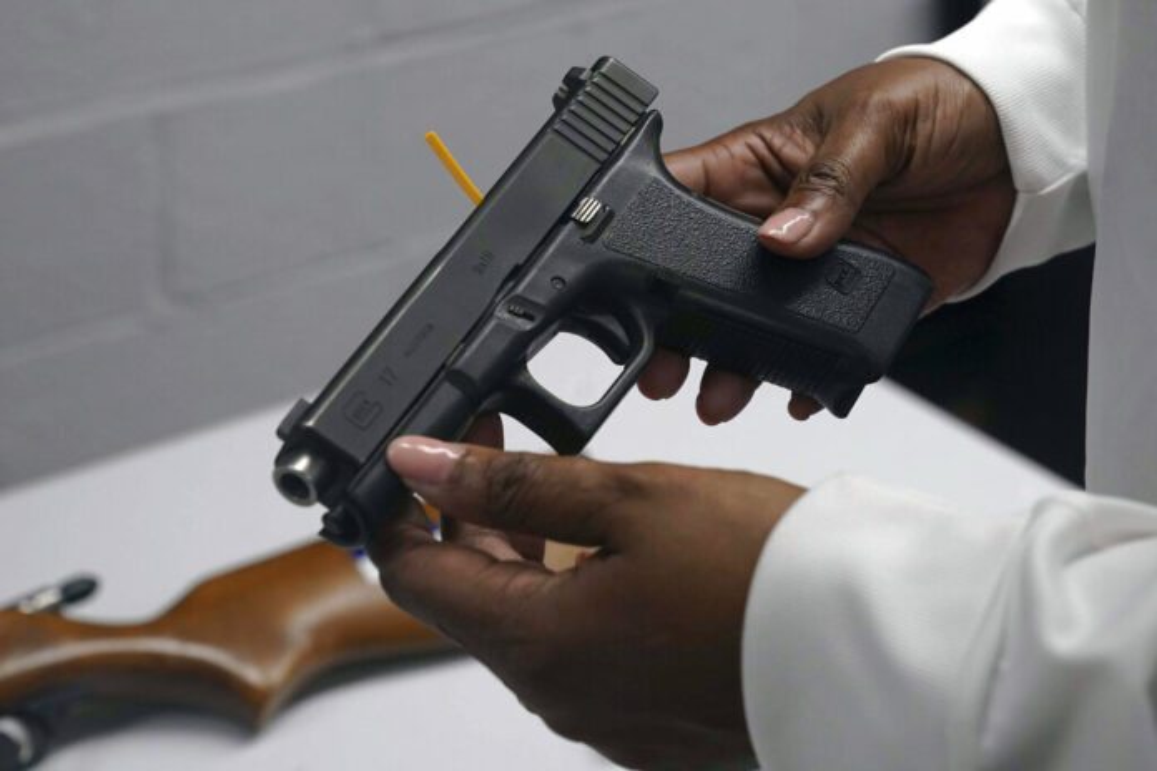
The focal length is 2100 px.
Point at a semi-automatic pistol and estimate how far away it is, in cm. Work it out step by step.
Location: (599, 291)
Edges: (280, 426), (913, 266)
Apparent span = sqrt((913 - 280)^2 + (426 - 266)^2) = 653 px
Actual span ≈ 21.3 cm
Depth = focal length * actual span / apparent span = 2100 * 21.3 / 653 = 68.5 cm
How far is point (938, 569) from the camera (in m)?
0.537
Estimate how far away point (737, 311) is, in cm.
69.2
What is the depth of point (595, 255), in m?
0.683
